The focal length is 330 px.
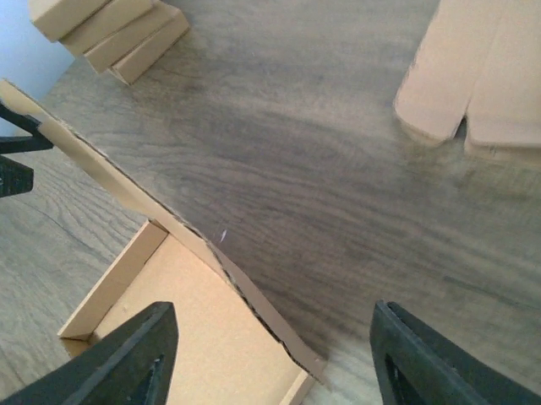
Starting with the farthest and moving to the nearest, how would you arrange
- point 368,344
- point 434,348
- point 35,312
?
point 35,312
point 368,344
point 434,348

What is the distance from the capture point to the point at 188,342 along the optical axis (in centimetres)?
28.0

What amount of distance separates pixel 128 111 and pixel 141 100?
0.03 m

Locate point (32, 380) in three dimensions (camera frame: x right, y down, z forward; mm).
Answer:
(-232, 176, 321)

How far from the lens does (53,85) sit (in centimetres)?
59.6

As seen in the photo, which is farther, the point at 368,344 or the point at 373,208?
the point at 373,208

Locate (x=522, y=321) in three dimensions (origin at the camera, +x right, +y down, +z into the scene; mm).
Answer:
(160, 75, 206)

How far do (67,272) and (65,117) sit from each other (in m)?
0.29

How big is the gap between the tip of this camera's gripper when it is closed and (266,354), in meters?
0.18

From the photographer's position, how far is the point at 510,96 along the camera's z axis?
26.7 cm

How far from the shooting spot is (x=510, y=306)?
0.694 ft

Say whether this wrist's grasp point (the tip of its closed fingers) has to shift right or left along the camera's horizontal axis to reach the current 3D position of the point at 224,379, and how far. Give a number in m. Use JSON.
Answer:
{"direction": "left", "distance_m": 0.036}

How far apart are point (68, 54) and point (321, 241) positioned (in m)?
0.68

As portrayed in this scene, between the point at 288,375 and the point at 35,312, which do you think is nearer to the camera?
the point at 288,375

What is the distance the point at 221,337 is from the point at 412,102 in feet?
0.86

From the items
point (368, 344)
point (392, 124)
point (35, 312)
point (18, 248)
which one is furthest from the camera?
point (18, 248)

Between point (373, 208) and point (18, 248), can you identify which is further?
point (18, 248)

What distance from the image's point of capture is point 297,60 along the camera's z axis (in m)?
0.39

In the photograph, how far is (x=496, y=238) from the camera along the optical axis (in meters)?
0.23

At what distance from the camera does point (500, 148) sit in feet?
0.74

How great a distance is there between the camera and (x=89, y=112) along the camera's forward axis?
0.51 meters

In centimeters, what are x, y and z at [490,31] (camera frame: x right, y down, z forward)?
(20.5, -15.8, 30.2)

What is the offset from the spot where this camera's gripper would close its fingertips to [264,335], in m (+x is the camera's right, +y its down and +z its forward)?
(-0.005, 0.071, 0.165)

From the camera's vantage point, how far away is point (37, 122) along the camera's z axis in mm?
241

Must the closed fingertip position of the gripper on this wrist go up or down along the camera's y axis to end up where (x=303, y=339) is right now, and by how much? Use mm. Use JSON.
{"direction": "down", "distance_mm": 69}

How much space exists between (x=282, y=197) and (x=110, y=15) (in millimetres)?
350

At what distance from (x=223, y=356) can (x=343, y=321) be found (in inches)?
3.96
